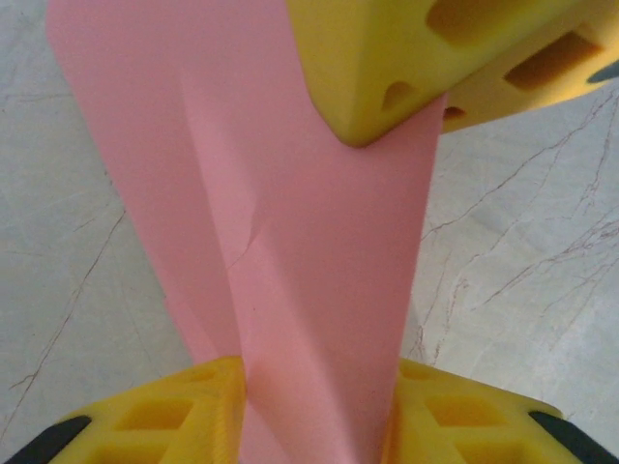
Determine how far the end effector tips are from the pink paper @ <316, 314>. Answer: It measures 2.9 centimeters.
